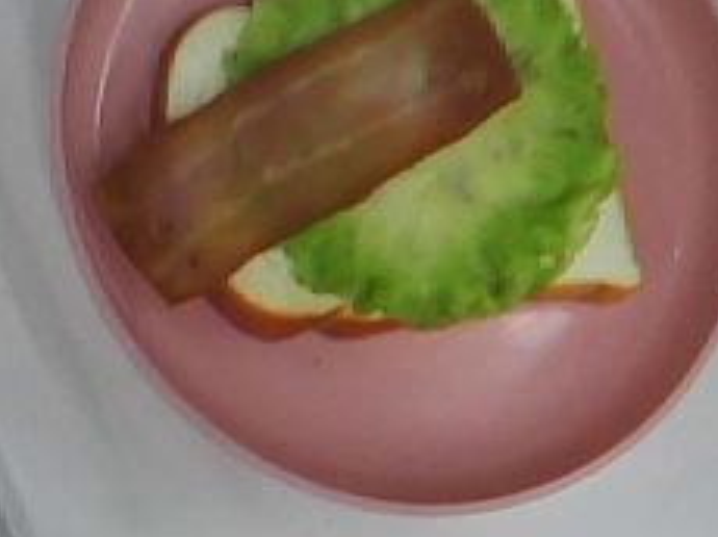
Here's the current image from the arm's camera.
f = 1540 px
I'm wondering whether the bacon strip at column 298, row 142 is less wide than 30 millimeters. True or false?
False.
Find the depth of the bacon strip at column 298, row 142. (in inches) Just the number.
16.7
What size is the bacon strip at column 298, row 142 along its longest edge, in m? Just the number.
0.123
